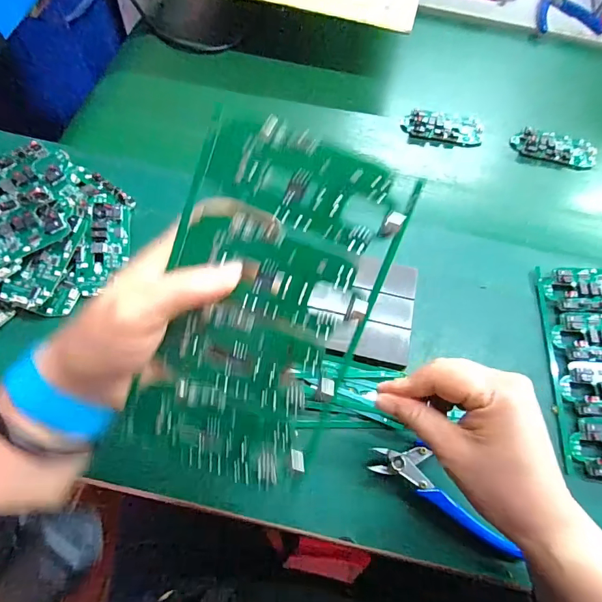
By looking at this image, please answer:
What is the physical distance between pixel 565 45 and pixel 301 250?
2.056ft

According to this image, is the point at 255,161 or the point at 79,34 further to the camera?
the point at 79,34

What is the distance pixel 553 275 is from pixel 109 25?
31.08 inches

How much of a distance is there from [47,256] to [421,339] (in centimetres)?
33.6

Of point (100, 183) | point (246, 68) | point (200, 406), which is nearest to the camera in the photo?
point (200, 406)

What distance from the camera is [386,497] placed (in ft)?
1.04

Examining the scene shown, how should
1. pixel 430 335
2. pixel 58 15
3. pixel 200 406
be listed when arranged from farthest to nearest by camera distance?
1. pixel 58 15
2. pixel 430 335
3. pixel 200 406

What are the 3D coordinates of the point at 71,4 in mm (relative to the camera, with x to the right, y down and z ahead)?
(-345, -447, 614)

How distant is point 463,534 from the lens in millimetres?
299

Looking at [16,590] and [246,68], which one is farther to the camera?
[246,68]

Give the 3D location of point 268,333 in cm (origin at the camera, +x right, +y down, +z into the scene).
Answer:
(-1.8, 1.7, 22.0)

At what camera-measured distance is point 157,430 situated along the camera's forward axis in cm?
22.9

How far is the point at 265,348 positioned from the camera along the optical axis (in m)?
0.22

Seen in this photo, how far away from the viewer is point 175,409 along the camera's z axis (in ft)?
0.75

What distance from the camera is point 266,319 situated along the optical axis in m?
0.22

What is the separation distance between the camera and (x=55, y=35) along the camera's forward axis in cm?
59.8

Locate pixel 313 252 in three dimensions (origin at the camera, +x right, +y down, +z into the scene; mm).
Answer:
(7, -25, 212)

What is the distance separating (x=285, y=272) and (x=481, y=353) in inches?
9.35

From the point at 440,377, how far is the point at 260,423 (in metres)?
0.11

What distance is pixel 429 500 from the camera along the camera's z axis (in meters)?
0.31

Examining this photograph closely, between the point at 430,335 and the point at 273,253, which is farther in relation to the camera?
the point at 430,335

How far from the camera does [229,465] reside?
236 millimetres

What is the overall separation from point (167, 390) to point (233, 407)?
0.124 feet
